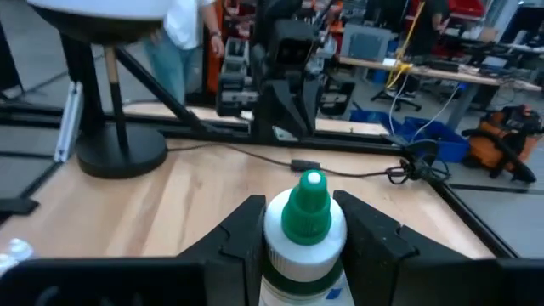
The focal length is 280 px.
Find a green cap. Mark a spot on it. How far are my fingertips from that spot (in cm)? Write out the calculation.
Where the fingertips would meet: pixel (300, 201), depth ≈ 10.9 cm
Green cap: pixel (303, 240), depth ≈ 8.2 cm
Ahead = object depth - fingertip depth = 8.2 - 10.9 = -2.7 cm
Right of the fingertips ≈ -0.2 cm
Down from the fingertips ≈ 0.7 cm
Total distance = sqrt(ahead^2 + right^2 + down^2) = sqrt((-2.7)^2 + (-0.2)^2 + 0.7^2) = 2.8 cm
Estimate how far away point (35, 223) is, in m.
0.368
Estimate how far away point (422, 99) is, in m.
3.711
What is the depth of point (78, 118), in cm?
51.8
